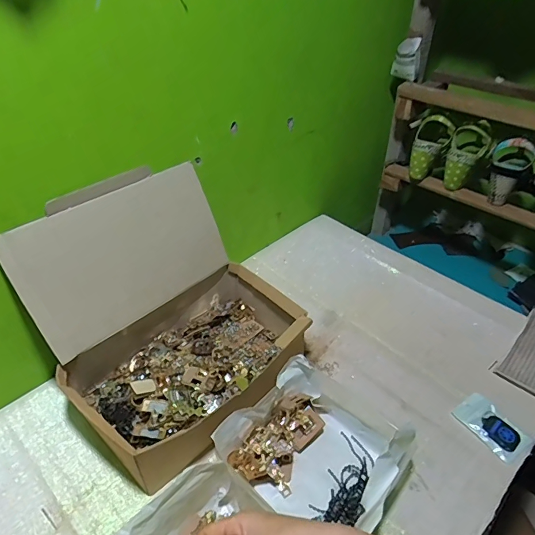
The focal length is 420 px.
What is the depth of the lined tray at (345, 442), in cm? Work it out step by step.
Edge pixels: (223, 421), (378, 525)
Actual size ≈ 25.2 cm
Apparent size = √((378 − 223)² + (525 − 421)²) = 187 px
Depth = focal length × actual size ÷ apparent size = 420 × 25.2 ÷ 187 = 56.6 cm
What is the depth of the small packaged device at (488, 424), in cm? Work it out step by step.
Edge pixels: (461, 402), (524, 455)
Actual size ≈ 12.5 cm
Apparent size = √((524 − 461)² + (455 − 402)²) = 82 px
Depth = focal length × actual size ÷ apparent size = 420 × 12.5 ÷ 82 = 64.0 cm
